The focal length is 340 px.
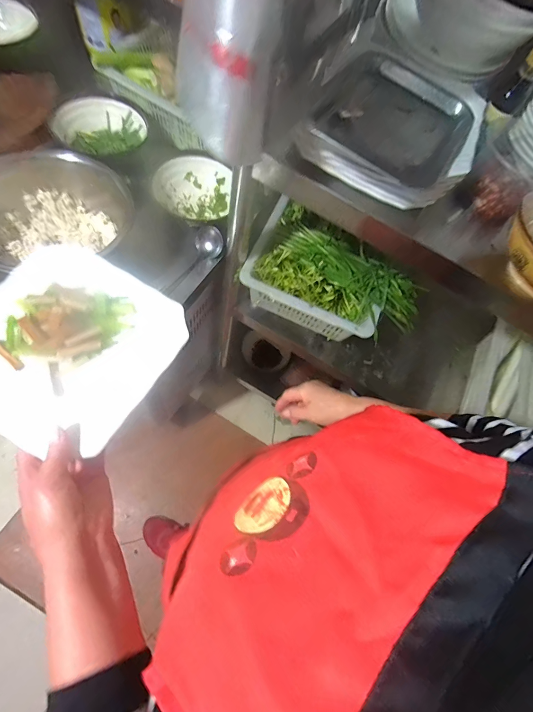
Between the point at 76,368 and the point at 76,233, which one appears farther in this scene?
the point at 76,233

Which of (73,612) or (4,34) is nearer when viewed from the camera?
(73,612)

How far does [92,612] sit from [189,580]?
115 millimetres

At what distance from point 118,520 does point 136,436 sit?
0.290 meters

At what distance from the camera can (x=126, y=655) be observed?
28.0cm

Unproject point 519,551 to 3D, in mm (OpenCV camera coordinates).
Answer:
(126, 97, 168)

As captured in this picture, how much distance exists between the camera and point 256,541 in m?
0.232

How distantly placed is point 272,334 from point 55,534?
2.224 ft

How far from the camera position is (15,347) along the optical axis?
387 millimetres

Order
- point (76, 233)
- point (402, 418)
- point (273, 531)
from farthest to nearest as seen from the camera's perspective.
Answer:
1. point (76, 233)
2. point (402, 418)
3. point (273, 531)

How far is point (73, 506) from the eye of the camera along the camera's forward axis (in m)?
0.311

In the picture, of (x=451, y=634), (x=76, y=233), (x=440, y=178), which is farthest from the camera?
(x=76, y=233)

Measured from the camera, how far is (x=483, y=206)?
0.529 metres

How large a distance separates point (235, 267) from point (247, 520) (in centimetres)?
57.7

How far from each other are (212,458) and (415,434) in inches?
49.17

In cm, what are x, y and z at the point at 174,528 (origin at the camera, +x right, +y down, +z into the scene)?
(-31.6, 59.0, 115.9)

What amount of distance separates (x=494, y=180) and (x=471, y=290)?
0.173 meters

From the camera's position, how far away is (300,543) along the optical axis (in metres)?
0.220

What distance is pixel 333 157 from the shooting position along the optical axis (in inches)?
17.85

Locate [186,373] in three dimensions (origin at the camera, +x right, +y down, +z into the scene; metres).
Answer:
(-0.314, 0.068, 1.329)

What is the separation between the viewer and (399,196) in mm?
462

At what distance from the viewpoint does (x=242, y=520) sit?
257 millimetres

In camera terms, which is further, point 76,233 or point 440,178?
point 76,233
